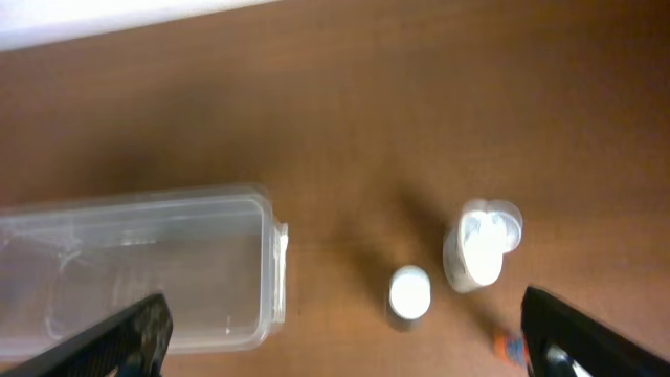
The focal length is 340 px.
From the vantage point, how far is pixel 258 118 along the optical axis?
1.541 ft

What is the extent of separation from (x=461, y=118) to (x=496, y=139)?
50 mm

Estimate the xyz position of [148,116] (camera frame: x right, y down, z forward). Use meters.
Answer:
(-0.270, -0.104, 0.496)

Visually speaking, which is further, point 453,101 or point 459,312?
point 453,101

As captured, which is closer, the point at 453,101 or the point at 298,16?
the point at 453,101

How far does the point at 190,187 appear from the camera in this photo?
442mm

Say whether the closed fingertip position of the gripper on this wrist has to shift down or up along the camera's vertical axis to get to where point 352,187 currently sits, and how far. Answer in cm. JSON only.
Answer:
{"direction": "up", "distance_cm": 3.4}

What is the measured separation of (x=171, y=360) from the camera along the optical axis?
14.41 inches

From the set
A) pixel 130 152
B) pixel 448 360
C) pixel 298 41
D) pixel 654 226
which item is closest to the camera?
pixel 448 360

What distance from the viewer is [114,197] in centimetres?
45.1

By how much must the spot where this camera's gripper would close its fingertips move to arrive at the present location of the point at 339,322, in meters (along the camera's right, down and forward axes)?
(0.008, 0.108, 0.264)

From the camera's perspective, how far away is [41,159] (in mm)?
491

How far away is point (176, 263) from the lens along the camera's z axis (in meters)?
0.404

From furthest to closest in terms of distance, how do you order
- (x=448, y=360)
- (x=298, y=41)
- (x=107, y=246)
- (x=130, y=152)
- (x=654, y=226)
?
(x=298, y=41) → (x=130, y=152) → (x=107, y=246) → (x=654, y=226) → (x=448, y=360)

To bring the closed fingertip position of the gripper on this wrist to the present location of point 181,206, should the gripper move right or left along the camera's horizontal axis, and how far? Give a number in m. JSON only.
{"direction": "left", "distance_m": 0.145}

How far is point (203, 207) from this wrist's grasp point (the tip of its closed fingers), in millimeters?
266

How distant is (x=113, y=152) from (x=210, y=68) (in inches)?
7.31

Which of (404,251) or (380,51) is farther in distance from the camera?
(380,51)

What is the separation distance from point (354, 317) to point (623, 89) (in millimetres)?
432

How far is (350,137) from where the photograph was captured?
0.440 meters

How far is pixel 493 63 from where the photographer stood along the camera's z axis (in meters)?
0.457

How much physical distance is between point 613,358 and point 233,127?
462mm

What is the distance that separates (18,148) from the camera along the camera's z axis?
50.4 centimetres

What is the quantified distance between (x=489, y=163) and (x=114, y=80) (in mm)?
565

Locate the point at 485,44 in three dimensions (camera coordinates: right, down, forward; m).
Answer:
(0.213, -0.199, 0.470)

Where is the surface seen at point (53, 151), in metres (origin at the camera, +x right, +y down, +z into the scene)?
(-0.408, -0.053, 0.493)

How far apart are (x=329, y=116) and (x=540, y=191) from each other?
27.1cm
